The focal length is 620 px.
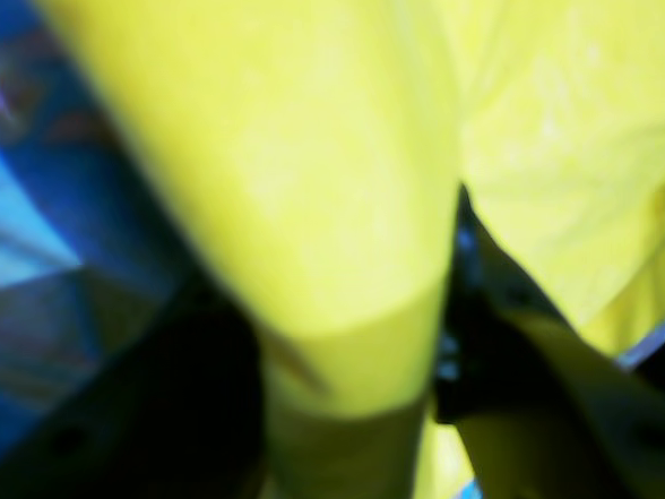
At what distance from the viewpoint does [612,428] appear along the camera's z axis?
63 millimetres

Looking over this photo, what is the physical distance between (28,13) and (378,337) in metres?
0.068

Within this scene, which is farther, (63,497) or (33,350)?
(33,350)

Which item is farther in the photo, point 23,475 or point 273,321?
point 273,321

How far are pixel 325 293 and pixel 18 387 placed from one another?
0.183 ft

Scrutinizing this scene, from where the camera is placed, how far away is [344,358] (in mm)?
85

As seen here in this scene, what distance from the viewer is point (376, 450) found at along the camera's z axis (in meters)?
0.090

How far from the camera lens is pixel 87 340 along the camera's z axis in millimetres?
107

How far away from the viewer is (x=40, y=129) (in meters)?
0.095

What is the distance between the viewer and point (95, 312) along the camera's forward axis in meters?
0.107

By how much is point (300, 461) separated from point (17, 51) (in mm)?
71

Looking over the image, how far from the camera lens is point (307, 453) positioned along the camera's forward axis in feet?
0.293

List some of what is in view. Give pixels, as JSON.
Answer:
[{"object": "plain yellow-orange cotton T-shirt", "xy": [343, 58]}]

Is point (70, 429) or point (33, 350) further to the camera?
point (33, 350)

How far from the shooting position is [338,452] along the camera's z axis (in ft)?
0.293

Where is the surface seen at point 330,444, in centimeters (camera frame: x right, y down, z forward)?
(0.0, 2.8, 8.9)

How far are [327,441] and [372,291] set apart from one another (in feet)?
0.075

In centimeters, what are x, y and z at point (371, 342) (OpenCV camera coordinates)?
(0.6, 1.3, 8.6)
